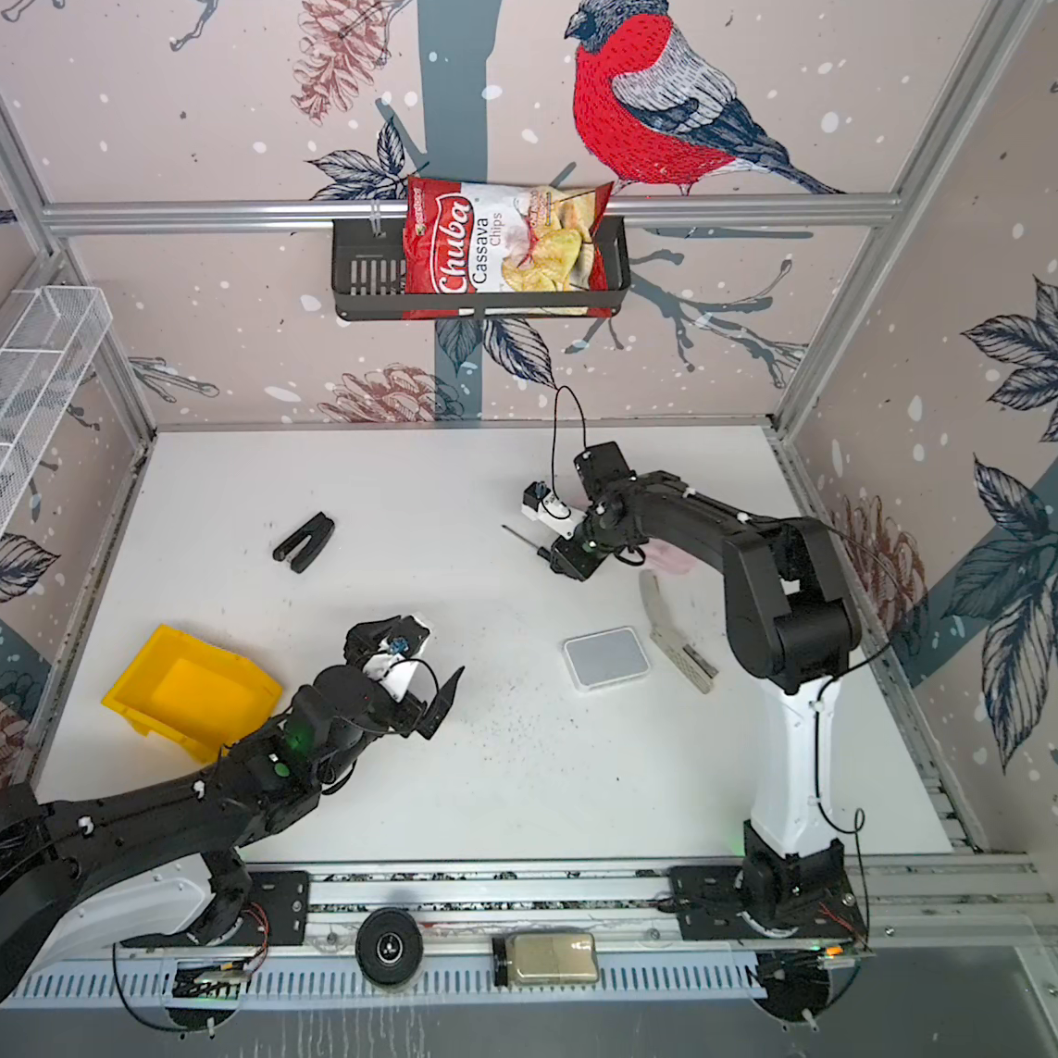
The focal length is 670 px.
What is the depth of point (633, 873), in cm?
78.0
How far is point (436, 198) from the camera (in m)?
0.871
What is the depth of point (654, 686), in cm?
91.8
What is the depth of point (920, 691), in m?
0.947
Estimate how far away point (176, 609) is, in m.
1.005
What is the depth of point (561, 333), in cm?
114.7
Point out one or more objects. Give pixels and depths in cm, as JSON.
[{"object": "red cassava chips bag", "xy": [462, 236], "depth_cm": 89.1}, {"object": "black round knob", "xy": [389, 941], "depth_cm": 63.0}, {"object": "tan rectangular device", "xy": [556, 955], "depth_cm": 68.6}]
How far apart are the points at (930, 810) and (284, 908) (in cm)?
77.6
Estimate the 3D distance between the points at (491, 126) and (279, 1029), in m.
1.075
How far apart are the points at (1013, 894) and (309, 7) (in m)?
1.307
